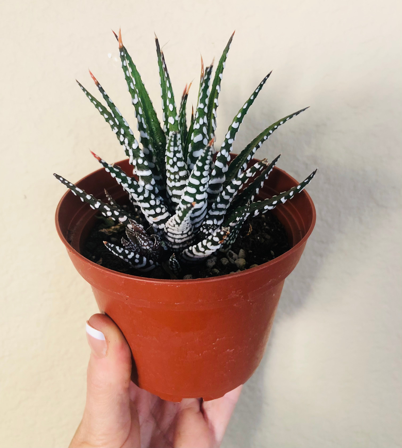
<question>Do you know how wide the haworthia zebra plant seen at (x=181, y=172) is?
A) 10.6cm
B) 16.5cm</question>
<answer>A) 10.6cm</answer>
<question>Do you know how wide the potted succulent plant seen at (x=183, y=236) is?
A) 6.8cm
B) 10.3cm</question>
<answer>B) 10.3cm</answer>
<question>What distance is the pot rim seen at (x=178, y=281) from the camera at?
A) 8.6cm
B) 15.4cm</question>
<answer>B) 15.4cm</answer>
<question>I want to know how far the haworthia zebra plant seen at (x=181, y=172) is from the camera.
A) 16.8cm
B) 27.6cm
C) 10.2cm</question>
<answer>A) 16.8cm</answer>
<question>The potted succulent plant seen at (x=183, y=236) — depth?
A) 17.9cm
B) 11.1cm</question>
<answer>A) 17.9cm</answer>
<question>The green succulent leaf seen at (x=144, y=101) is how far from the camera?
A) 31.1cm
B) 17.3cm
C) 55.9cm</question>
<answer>B) 17.3cm</answer>
